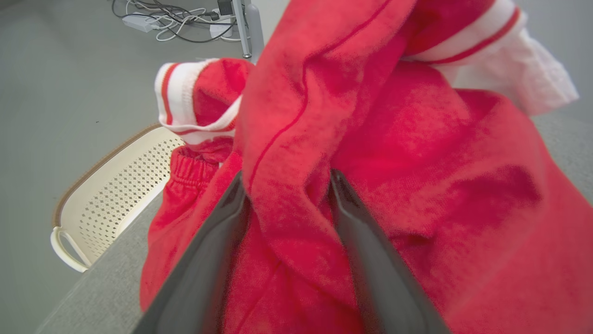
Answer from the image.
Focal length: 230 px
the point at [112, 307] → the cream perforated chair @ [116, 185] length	41 centimeters.
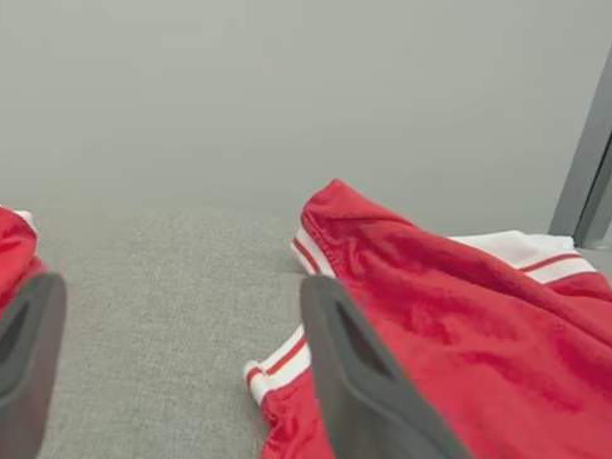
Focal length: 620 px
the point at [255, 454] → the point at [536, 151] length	58 centimeters.
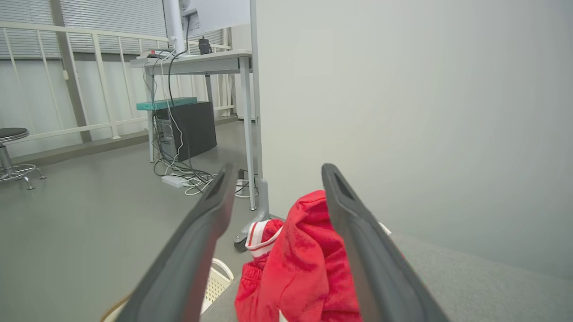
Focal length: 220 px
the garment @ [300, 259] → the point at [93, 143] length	279 centimeters.
